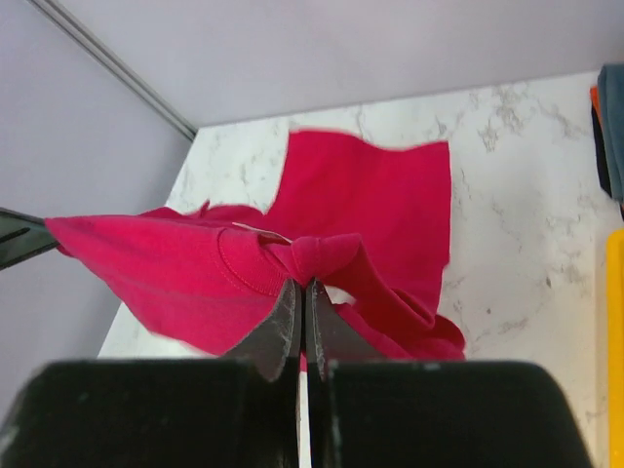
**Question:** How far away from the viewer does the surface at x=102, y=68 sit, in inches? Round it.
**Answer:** 34 inches.

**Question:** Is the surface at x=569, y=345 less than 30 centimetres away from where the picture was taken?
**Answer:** No.

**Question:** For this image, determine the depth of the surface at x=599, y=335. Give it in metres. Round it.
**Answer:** 0.43 metres.

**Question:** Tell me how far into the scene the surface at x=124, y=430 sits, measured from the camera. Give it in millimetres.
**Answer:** 31 millimetres.

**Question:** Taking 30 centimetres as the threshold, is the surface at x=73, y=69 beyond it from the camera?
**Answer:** Yes.

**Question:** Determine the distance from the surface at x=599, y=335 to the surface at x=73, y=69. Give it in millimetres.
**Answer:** 1026 millimetres.

